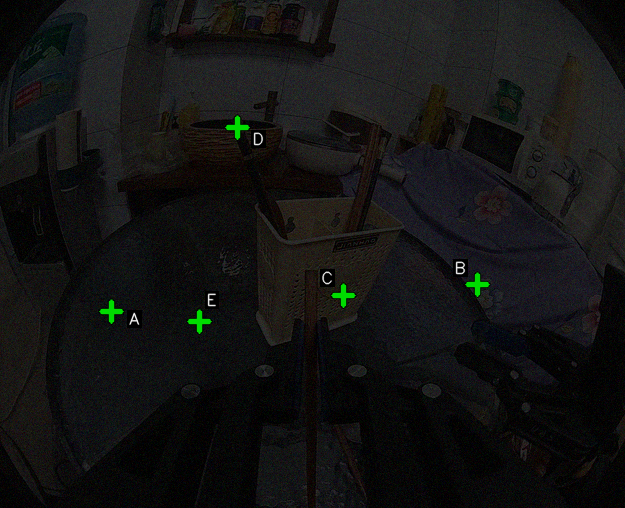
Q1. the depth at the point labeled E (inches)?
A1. 11.1 inches.

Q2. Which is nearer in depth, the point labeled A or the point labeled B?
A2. The point labeled A.

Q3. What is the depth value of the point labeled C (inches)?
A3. 10.7 inches.

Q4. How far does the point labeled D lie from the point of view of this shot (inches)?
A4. 6.2 inches.

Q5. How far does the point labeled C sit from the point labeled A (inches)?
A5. 12.8 inches.

